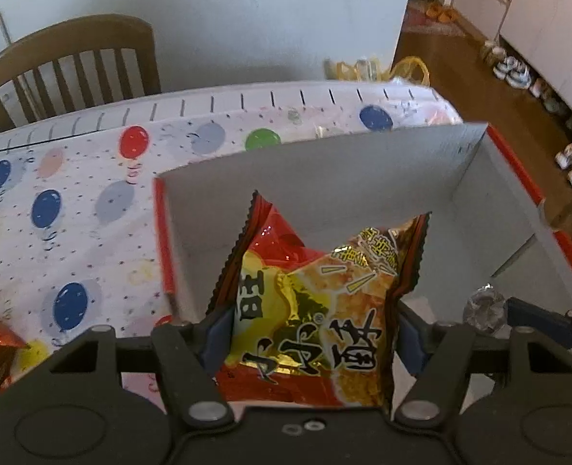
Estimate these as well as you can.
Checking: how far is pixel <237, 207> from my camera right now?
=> 27.0 cm
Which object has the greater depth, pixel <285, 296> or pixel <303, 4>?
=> Pixel <303, 4>
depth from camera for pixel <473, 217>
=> 31.0 cm
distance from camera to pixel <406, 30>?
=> 198.3 cm
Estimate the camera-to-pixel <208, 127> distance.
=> 38.9 cm
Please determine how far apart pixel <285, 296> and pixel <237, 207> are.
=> 15.2 cm
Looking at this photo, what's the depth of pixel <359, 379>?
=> 12.1 cm
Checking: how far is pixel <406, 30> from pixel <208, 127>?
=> 216.8 cm
